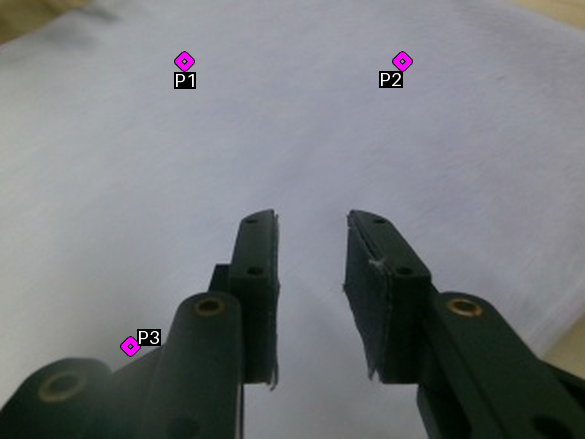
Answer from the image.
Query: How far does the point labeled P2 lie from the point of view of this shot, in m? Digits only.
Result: 0.238
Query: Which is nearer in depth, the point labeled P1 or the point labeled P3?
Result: point labeled P3
